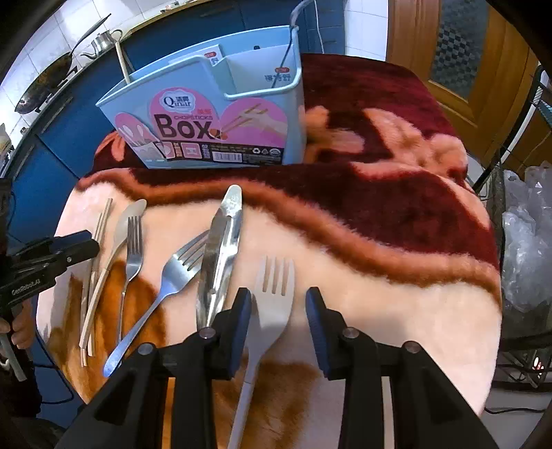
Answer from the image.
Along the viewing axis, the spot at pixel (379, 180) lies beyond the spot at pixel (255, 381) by 0.038 m.
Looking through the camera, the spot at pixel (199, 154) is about 0.168 m away.
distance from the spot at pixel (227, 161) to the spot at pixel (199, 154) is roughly 0.027 m
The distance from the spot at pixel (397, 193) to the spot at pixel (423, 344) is 0.108 m.
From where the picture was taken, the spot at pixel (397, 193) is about 0.138 m away.
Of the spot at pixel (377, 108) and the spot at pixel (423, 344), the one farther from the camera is the spot at pixel (377, 108).
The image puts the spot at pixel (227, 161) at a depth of 0.173 m.
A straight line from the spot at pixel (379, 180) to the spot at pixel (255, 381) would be 0.163 m long.
